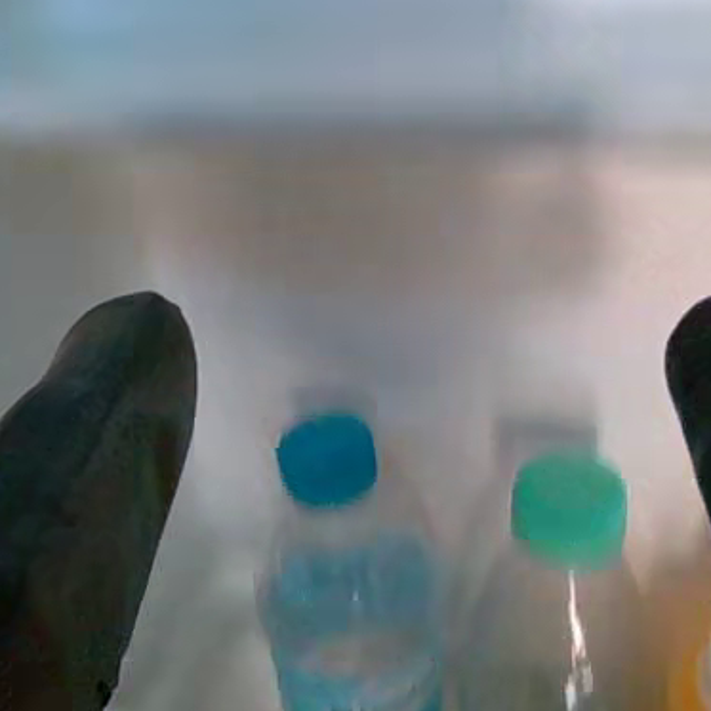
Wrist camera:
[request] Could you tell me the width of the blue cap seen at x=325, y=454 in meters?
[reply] It measures about 0.027 meters.
